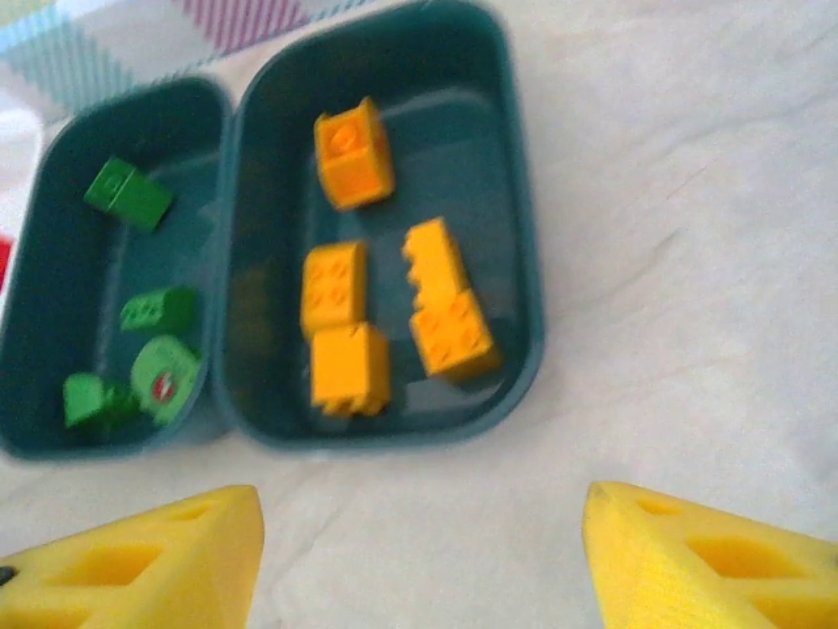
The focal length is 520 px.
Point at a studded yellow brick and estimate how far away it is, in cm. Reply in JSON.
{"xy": [335, 267], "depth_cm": 30.3}
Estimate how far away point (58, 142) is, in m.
0.36
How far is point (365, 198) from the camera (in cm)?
30.8
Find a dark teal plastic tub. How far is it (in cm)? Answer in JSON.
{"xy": [432, 62], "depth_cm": 31.5}
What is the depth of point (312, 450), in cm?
22.7
